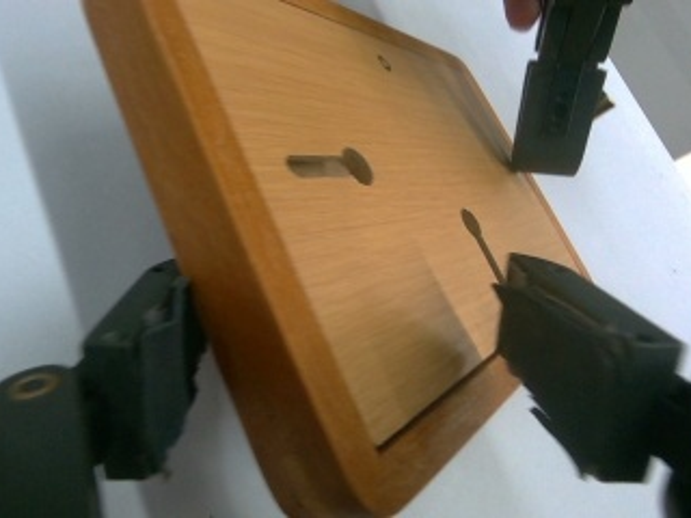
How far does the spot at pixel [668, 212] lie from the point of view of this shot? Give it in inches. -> Roughly 14.2 in
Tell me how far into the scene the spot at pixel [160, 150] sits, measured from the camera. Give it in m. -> Roughly 0.076 m
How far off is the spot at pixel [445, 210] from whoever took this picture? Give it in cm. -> Roughly 12.7 cm
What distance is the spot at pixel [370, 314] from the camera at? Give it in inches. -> Roughly 3.3 in
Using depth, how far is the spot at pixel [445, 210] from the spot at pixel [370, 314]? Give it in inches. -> Roughly 2.1 in
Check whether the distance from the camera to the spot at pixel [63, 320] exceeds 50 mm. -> Yes
